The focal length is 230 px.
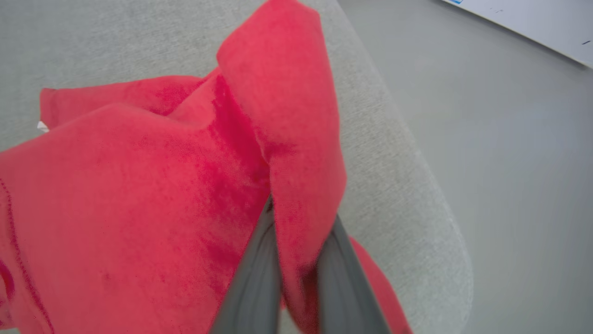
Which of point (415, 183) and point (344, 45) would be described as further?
point (344, 45)

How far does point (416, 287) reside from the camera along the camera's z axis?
164mm

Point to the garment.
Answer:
(139,186)

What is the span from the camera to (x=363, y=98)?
0.633 ft

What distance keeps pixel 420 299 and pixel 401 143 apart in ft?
0.392

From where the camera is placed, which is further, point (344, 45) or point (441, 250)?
point (344, 45)

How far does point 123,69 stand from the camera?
164 millimetres

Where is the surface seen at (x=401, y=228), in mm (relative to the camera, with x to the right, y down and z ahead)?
(80, 48, 170)

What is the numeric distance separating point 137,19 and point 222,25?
0.067 metres

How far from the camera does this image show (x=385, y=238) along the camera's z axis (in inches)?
6.59

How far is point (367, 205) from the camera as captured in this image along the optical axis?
0.562ft

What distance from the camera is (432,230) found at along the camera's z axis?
0.545ft

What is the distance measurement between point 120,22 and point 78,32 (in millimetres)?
33

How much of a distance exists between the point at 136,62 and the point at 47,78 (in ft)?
0.209

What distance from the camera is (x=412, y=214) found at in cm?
17.2

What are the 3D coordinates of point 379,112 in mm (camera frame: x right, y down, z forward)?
(71, -45, 193)

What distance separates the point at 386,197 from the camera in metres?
0.175
